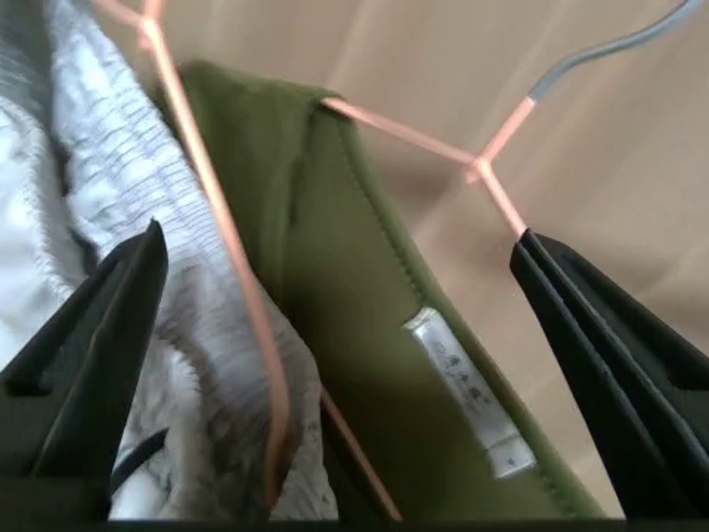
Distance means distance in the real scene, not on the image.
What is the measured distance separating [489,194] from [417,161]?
0.083 metres

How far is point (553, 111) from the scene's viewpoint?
43.0 cm

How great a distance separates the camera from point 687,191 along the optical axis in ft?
1.592

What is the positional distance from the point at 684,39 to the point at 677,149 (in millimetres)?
102

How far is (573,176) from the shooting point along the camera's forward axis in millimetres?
473

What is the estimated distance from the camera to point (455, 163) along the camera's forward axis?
466mm

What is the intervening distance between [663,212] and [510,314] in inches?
7.49

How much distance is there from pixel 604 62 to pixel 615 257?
0.728ft

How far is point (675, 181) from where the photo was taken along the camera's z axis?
0.477 meters

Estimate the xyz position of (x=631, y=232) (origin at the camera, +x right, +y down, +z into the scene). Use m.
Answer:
(0.282, -0.034, 0.517)

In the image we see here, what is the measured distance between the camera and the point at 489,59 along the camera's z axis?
1.300 feet

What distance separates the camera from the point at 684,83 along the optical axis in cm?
41.4

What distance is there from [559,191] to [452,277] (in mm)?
145

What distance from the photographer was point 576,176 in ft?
1.553

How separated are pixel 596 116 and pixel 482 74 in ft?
0.364

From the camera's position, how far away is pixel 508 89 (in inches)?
16.34

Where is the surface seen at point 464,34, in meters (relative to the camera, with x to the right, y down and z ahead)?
(0.085, -0.180, 0.381)

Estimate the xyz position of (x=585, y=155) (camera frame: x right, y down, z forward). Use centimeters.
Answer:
(21.0, -10.1, 45.9)
